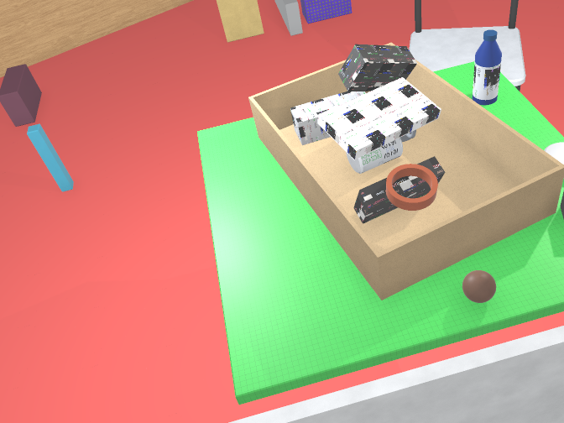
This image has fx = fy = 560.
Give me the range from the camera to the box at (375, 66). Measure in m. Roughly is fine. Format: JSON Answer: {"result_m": 1.3}
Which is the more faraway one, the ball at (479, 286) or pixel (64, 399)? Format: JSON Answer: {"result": "pixel (64, 399)"}
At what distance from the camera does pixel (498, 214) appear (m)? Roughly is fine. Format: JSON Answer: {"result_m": 1.0}
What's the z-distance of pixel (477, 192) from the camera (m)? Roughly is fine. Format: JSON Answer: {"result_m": 1.2}
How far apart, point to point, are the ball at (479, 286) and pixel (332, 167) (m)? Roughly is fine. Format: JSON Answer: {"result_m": 0.5}
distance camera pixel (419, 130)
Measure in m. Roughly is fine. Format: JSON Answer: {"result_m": 1.3}
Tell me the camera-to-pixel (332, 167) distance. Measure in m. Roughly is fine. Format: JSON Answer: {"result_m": 1.3}
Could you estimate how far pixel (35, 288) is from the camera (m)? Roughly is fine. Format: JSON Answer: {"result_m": 2.3}
